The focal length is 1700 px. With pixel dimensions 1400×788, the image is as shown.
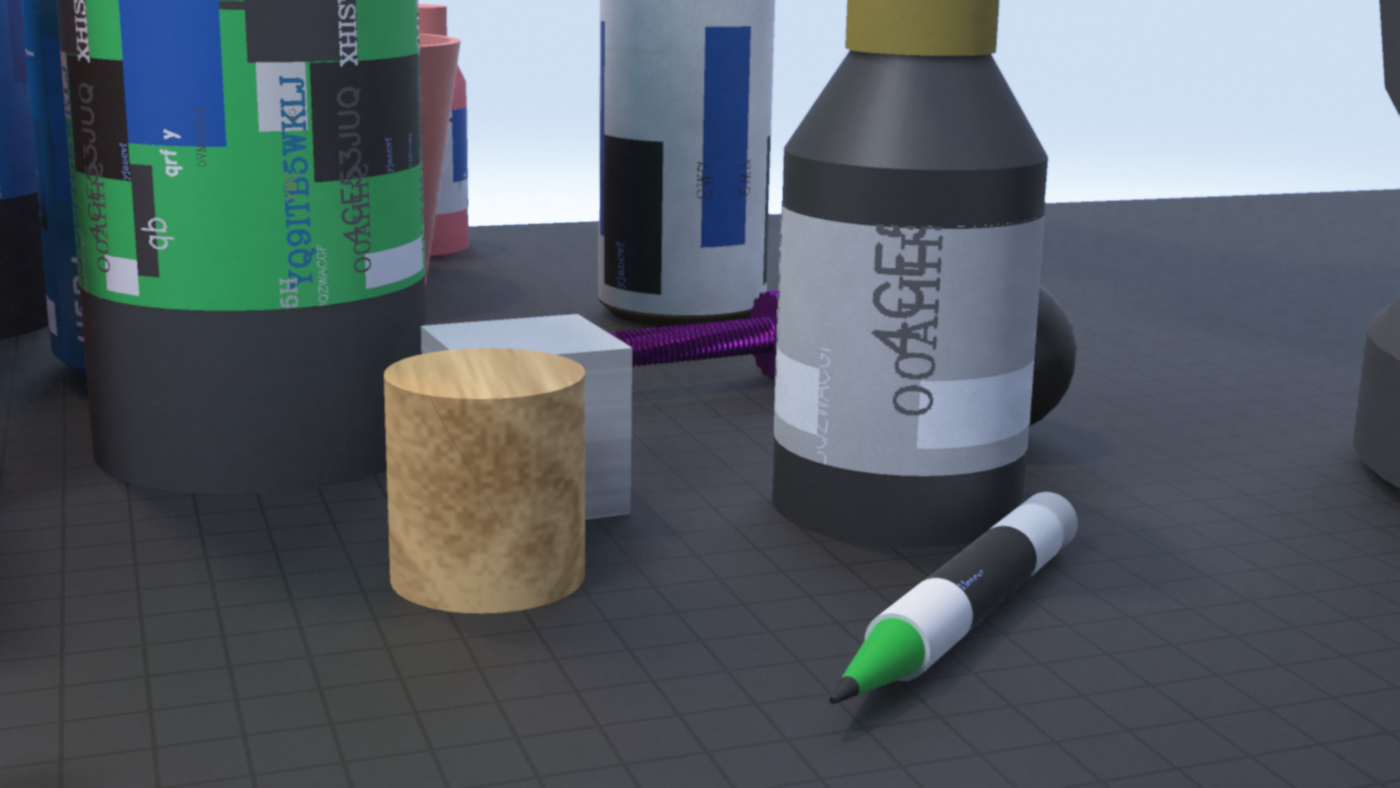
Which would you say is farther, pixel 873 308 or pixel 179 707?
pixel 873 308

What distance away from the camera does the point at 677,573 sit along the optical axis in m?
0.32

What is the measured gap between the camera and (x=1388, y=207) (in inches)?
30.63

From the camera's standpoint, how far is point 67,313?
1.423ft

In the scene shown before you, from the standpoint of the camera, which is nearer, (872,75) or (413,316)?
(872,75)

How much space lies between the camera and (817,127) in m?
0.33

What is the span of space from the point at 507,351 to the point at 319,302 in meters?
0.06

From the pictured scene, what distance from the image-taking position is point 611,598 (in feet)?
1.02

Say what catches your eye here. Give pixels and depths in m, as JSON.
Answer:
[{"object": "marker", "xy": [958, 595], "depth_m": 0.287}, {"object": "cylinder", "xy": [485, 478], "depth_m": 0.295}]

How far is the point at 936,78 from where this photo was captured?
1.062 ft

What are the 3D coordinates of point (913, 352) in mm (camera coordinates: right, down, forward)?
(41, -8, 327)

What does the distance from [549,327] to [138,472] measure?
0.09 m

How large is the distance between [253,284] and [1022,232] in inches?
6.15

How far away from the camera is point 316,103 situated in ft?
1.14

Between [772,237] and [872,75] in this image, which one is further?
[772,237]

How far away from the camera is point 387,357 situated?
37.3cm

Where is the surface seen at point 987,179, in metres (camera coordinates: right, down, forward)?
(0.054, -0.041, 0.321)

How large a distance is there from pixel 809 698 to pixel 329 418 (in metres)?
0.14
